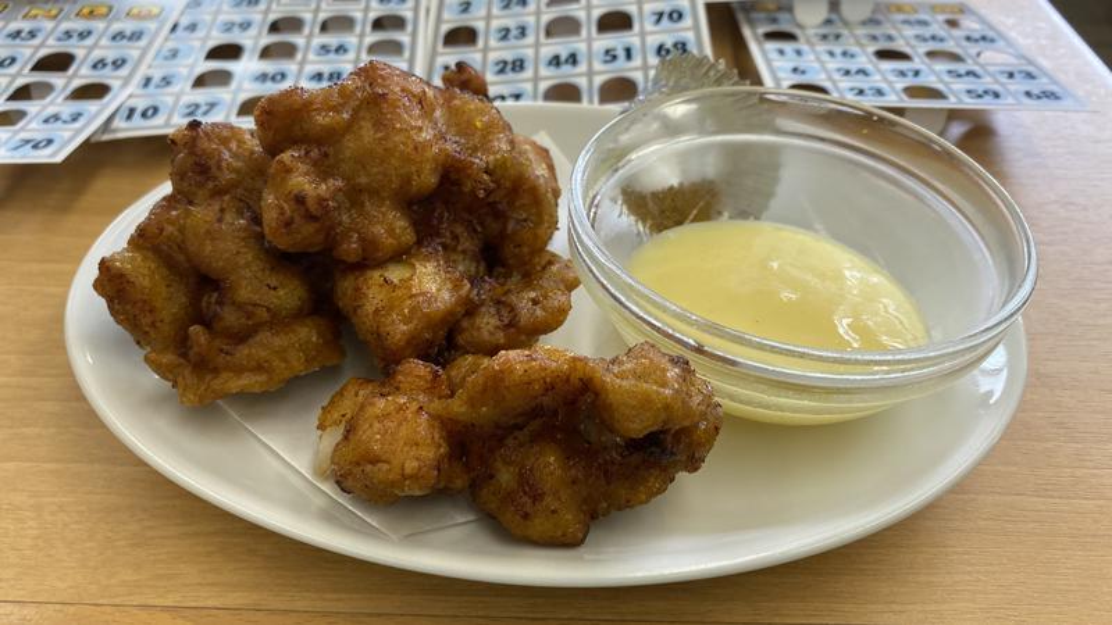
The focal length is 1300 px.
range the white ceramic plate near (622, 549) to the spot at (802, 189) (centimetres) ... 13.2
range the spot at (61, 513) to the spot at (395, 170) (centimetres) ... 9.4
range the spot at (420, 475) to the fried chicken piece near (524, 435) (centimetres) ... 2.1
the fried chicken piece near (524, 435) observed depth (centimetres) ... 24.0
